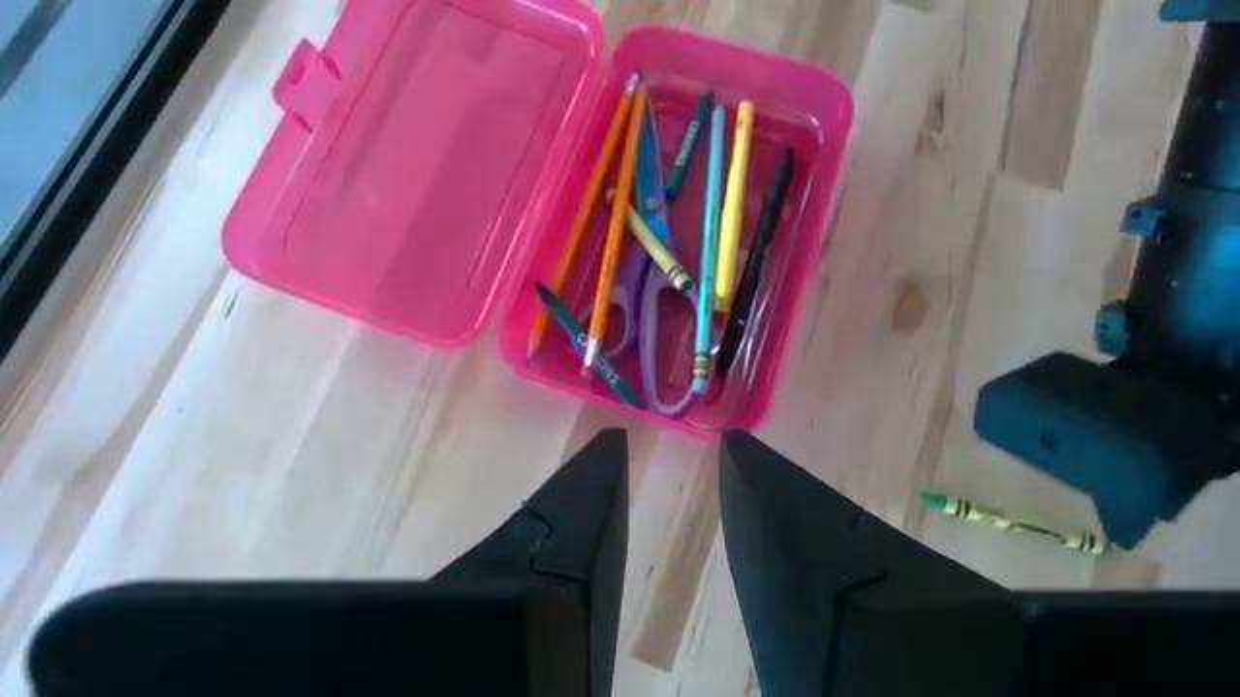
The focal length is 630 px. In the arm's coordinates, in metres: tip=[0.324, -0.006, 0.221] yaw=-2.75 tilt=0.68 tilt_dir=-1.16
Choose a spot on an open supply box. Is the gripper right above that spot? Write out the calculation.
Open supply box: pixel (436, 301)
Going straight down, the gripper lands at: (653, 532)
Offset right in the picture ≈ -0.121 m
Offset up in the picture ≈ 0.126 m
Picture right, in the arm's axes = (cos(yaw), sin(yaw)) = (cos(-2.75), sin(-2.75)) = (-0.924, -0.382)
Picture up, in the arm's axes = (-sin(yaw), cos(yaw)) = (0.382, -0.924)
Move = offset right · picture right + offset up · picture up = -0.121 · (-0.924, -0.382) + 0.126 · (0.382, -0.924) = (0.160, -0.070) m
Goal = tip + move = (0.324, -0.006) + (0.160, -0.070) = (0.484, -0.076) m
Length of the move = √(0.160² + (-0.070)²) = 0.175 m
Lined up (within 0.02 m)? 0.175 ≥ 0.02, so no
